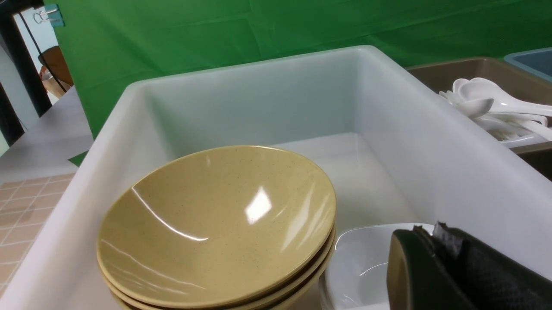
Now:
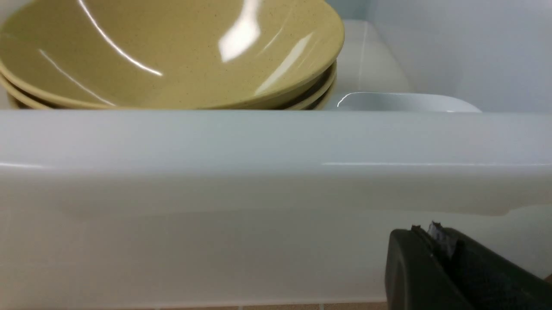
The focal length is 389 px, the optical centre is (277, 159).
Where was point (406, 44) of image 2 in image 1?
[389, 157]
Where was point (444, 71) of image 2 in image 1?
[421, 186]
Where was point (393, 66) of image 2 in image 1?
[383, 176]
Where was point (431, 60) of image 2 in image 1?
[410, 175]
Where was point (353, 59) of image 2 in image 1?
[349, 174]
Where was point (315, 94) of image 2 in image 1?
[321, 256]
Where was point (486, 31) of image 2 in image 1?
[442, 163]
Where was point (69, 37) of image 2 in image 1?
[136, 228]
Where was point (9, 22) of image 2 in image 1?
[100, 236]
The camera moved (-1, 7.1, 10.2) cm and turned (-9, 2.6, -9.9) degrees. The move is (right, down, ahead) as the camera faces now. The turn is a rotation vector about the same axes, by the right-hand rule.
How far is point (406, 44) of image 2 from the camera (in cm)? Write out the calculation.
Same point in image 1: (389, 157)
Lens distortion: small
With the camera's turn undone = (389, 157) rotated by (9, -2.6, 9.9) degrees = (375, 114)
Parallax in y = 114 - 44 = 70 px
Pixels from centre = 114 - 159 = -45 px
Depth = (focal length × move down - pixels from centre × move ahead) / parallax = (389 × 7.1 - (-45) × 10.2) / 70 = (2761.9 - (-459)) / 70 = 3220.9 / 70 = 46.0 cm
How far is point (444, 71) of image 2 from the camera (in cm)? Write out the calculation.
Same point in image 1: (421, 186)
Lens distortion: small
With the camera's turn undone = (421, 186) rotated by (9, -2.6, 9.9) degrees = (399, 148)
Parallax in y = 148 - 71 = 77 px
Pixels from centre = 148 - 159 = -11 px
Depth = (focal length × move down - pixels from centre × move ahead) / parallax = (389 × 7.1 - (-11) × 10.2) / 77 = (2761.9 - (-112.2)) / 77 = 2874.1 / 77 = 37.3 cm
